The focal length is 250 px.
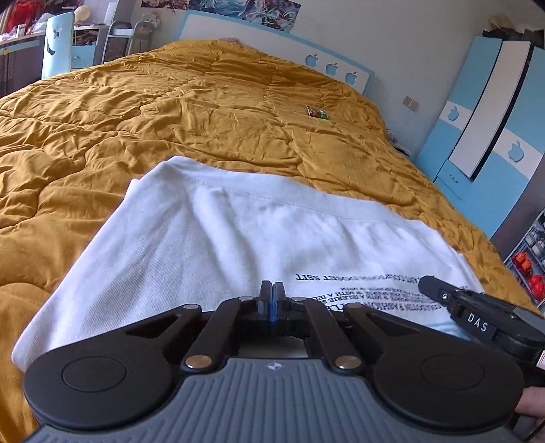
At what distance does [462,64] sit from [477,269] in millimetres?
2436

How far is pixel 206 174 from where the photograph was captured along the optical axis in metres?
0.308

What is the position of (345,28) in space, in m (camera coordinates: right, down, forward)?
(0.562, -1.556, 1.468)

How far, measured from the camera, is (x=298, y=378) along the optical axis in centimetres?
5.4

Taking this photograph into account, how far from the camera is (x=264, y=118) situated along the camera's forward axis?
0.633 meters

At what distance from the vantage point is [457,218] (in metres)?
0.657

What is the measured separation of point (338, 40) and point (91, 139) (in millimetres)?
1976

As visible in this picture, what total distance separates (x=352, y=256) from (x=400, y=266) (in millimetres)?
68

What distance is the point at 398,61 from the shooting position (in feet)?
5.291

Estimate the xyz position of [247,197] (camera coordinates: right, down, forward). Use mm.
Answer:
(-30, -36, 290)

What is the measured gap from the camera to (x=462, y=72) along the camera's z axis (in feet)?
5.015

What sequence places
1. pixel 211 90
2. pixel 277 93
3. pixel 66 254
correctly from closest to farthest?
pixel 66 254, pixel 211 90, pixel 277 93

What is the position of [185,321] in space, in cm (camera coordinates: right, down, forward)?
(-3.1, 3.3, 8.2)

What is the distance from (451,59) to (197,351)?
2730 millimetres

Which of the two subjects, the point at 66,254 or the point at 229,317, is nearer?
the point at 229,317

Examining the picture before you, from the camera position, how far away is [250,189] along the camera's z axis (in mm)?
306

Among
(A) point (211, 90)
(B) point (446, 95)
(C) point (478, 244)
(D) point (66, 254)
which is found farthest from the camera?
(B) point (446, 95)

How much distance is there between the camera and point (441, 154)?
5.972ft

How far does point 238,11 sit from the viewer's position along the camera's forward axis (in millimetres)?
1369

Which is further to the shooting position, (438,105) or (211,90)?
(438,105)

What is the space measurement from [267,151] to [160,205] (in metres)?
0.318

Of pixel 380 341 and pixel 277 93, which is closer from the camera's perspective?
pixel 380 341

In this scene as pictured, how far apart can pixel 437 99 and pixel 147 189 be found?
256.2cm
